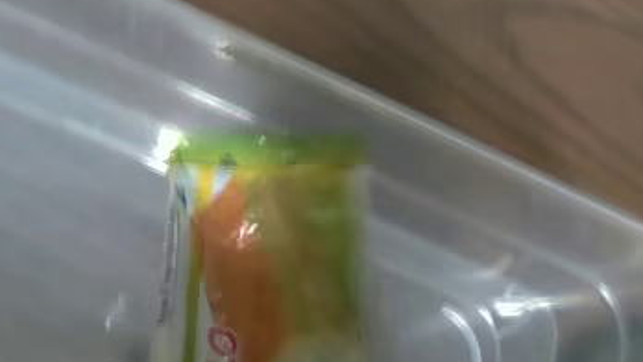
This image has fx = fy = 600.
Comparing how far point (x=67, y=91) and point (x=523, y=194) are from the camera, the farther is point (x=523, y=194).
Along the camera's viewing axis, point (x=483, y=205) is 27 cm out.
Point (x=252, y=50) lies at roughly 26 cm from the camera.
